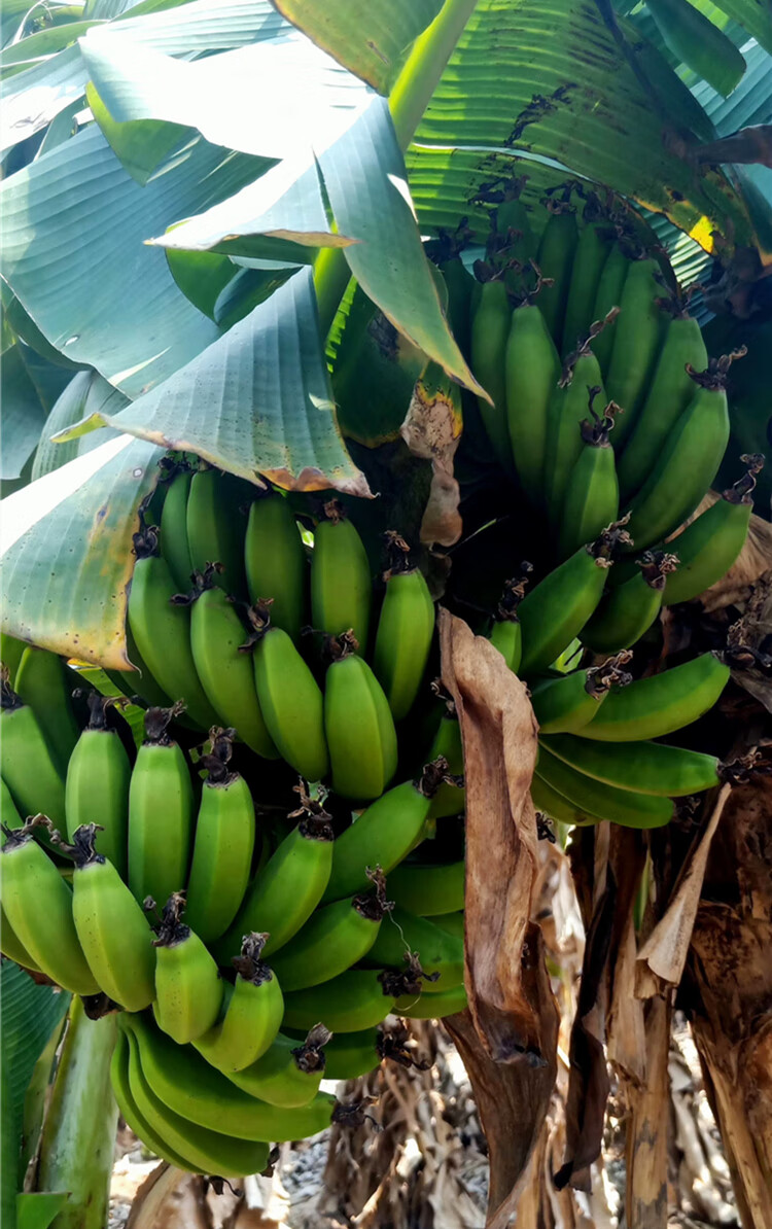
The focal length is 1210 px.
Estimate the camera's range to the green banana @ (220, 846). 75.8 cm from the camera.
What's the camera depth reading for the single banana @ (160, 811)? It's about 76.2 cm away.
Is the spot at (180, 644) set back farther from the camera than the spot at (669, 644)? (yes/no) No.
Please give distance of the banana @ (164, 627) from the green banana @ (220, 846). Around 15.8 cm.
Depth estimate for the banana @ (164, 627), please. 82.2 cm or so.
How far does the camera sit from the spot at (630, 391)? Somewhere near 92.9 cm.
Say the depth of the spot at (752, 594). Around 95.6 cm.
